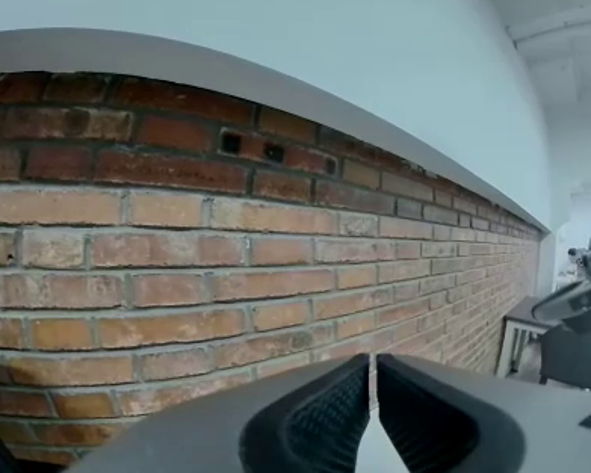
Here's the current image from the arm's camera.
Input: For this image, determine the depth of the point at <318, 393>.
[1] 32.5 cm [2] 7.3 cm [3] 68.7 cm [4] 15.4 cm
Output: [2]
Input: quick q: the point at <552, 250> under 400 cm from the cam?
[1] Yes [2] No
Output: [1]
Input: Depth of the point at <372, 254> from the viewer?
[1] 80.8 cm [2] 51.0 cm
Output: [2]
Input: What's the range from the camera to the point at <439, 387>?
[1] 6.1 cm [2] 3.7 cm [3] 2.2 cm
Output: [1]
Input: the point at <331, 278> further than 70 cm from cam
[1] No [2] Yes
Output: [1]
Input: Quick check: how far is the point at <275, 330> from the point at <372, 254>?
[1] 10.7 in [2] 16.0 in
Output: [1]
